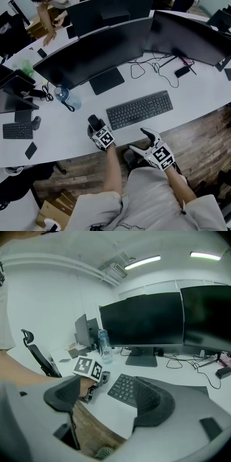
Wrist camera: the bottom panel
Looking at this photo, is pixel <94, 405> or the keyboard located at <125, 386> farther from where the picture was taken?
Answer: The keyboard located at <125, 386>.
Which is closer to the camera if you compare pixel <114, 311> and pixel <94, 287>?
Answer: Pixel <114, 311>.
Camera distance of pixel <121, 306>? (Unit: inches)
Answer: Around 15.9 in.
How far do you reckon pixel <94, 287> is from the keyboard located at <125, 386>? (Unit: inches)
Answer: Around 113.2 in.
